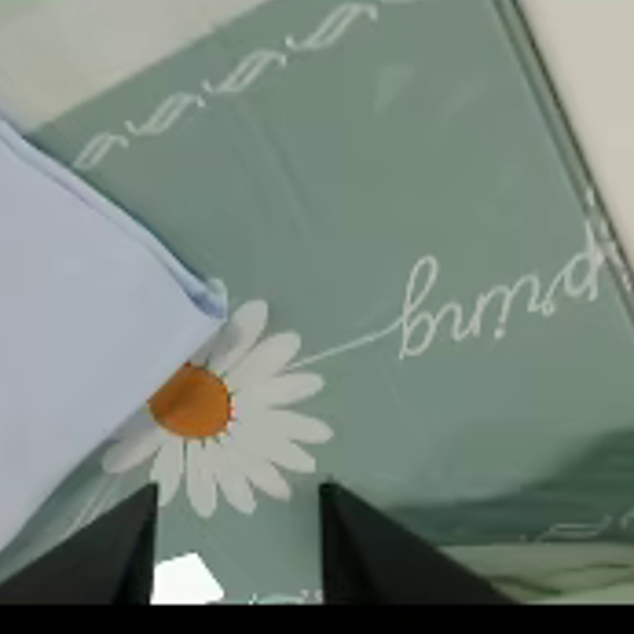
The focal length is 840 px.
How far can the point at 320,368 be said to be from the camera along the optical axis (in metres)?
0.354

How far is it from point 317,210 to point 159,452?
13.7 cm

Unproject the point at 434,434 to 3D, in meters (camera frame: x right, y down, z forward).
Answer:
(0.049, 0.049, 0.355)

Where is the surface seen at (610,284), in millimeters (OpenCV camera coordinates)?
(108, -12, 324)

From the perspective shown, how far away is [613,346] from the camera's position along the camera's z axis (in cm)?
33.2

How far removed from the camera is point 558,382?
340 mm

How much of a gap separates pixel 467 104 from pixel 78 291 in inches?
6.91

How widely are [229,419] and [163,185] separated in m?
0.107

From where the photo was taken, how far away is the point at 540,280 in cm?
32.7

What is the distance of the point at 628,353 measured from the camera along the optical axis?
33.2 centimetres

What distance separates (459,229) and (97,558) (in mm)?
216

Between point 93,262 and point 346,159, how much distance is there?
11.5 cm

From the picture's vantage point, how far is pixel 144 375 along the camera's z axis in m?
0.362

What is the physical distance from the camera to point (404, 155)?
318mm

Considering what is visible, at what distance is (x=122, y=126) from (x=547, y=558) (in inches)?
9.75

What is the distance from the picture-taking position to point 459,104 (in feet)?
1.013

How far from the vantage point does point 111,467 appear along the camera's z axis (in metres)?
0.390

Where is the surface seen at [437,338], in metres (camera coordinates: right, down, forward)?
(0.048, 0.009, 0.341)
